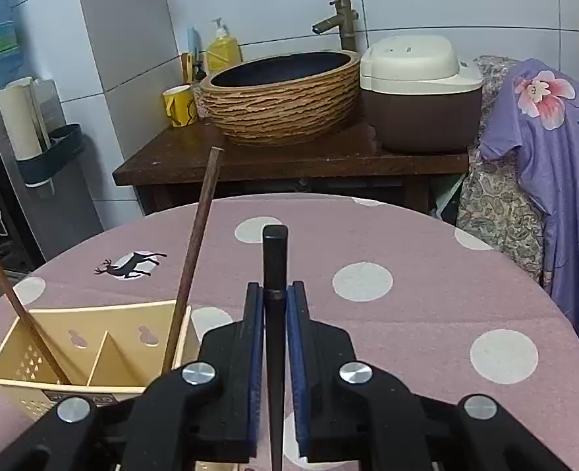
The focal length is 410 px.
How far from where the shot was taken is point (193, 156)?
88.9cm

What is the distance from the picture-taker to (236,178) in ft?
2.707

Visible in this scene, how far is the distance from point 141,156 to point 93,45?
30.5 centimetres

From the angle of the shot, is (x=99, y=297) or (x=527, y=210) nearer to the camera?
(x=99, y=297)

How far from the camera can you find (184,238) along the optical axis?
0.608 metres

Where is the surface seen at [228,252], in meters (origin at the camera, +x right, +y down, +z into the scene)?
(-0.085, 0.025, 0.561)

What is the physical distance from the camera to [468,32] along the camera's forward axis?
953mm

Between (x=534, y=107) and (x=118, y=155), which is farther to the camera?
(x=118, y=155)

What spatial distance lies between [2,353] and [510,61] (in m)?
1.177

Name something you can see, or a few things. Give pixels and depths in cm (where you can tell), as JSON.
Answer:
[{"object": "rice cooker", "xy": [424, 95], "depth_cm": 62.4}, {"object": "woven basin", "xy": [282, 95], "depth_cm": 74.7}, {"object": "basket", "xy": [101, 359], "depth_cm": 25.1}, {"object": "pink polka-dot cloth", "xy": [404, 326], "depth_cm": 40.2}, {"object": "black chopstick", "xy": [275, 398]}]

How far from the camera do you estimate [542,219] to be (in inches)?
25.87

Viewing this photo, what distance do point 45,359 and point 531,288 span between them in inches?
19.04

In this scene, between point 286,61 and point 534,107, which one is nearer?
point 534,107

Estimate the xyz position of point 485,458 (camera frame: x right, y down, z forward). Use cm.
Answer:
(3.5, 4.0, 5.8)

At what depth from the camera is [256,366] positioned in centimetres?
9.2

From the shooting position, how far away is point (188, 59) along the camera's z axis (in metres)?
1.102

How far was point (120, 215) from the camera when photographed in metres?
1.064

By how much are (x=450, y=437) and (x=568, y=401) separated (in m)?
0.324
